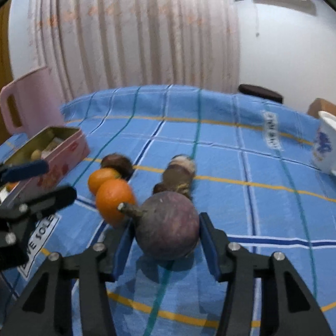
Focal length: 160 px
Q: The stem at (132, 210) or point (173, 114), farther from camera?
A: Point (173, 114)
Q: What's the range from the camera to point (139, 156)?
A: 24.1cm
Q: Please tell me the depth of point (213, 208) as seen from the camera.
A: 15.9cm
